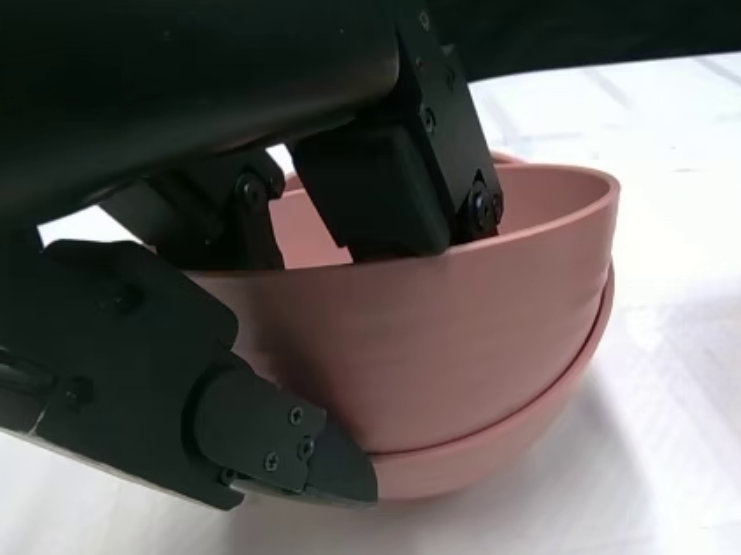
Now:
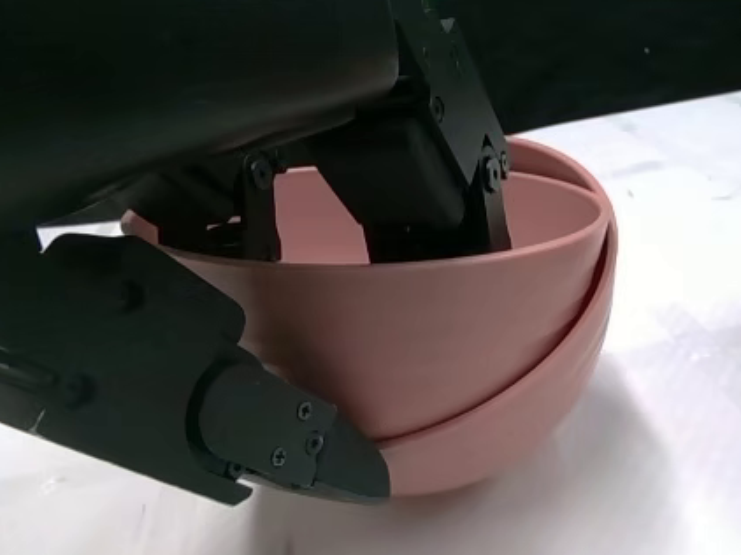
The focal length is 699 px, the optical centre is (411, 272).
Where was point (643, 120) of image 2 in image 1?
[617, 76]
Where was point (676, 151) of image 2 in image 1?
[645, 115]
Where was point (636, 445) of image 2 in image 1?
[572, 411]
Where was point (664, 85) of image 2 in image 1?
[643, 31]
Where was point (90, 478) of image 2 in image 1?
hidden
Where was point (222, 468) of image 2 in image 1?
on the gripper
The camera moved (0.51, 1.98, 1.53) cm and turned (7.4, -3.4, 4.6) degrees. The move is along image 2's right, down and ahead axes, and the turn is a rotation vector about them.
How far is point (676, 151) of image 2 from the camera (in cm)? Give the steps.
Same point in image 1: (645, 115)
Lens distortion: small
With the camera's turn undone = (645, 115) rotated by (-7.4, 3.4, -4.6) degrees = (676, 186)
Shift in y = 186 - 151 = 35 px
Pixels from centre = 186 - 272 = -86 px
Depth = (focal length * move down - pixels from centre * move ahead) / shift = (699 * 1.98 - (-86) * 1.53) / 35 = (1384.02 - (-131.58)) / 35 = 1515.6 / 35 = 43.3 cm
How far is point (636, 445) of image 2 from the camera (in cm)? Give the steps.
Same point in image 1: (572, 411)
Lens distortion: small
With the camera's turn undone = (572, 411) rotated by (-7.4, 3.4, -4.6) degrees = (638, 495)
Shift in y = 495 - 445 = 50 px
Pixels from centre = 495 - 272 = 223 px
Depth = (focal length * move down - pixels from centre * move ahead) / shift = (699 * 1.98 - 223 * 1.53) / 50 = (1384.02 - 341.19) / 50 = 1042.83 / 50 = 20.9 cm
